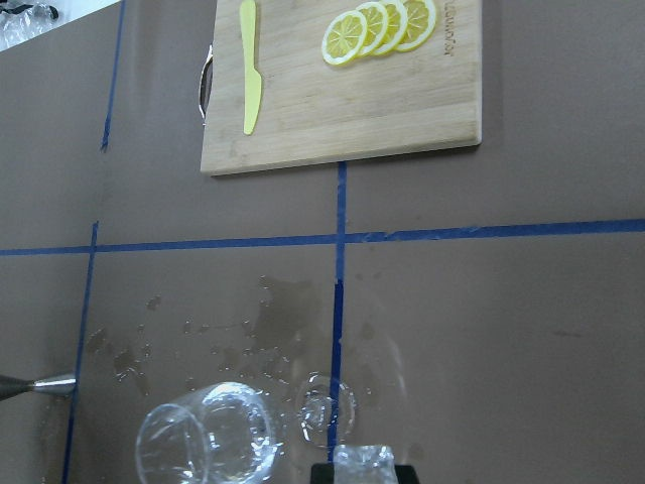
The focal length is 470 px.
I need to know if the spot at pixel (37,118) is closer than 40 centimetres to the camera.
nope
Which is farther from the spot the photo was taken from, the spot at pixel (32,75) or the spot at pixel (502,73)?
the spot at pixel (32,75)
the depth at the spot at pixel (105,441)? Roughly is fine. Spell it out.
sixty centimetres
ok so the spot at pixel (255,296) and the spot at pixel (597,148), which one is further away from the camera in this shot
the spot at pixel (255,296)
How far off is the spot at pixel (284,348) from whoever took this picture? Roughly is fine. Spell it out.
forty-nine centimetres
